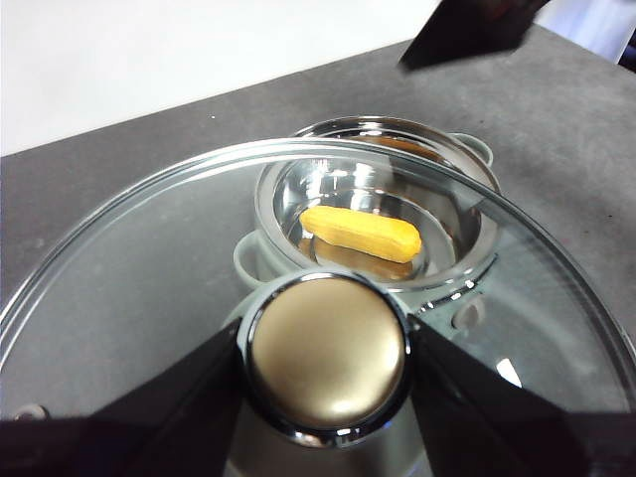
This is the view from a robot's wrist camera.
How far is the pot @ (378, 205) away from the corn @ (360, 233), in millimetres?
38 millimetres

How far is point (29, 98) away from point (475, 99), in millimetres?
696 millimetres

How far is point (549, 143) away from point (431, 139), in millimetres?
319 millimetres

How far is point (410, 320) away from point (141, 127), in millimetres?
703 millimetres

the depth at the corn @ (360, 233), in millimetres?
477 millimetres

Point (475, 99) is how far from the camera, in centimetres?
79.4 centimetres

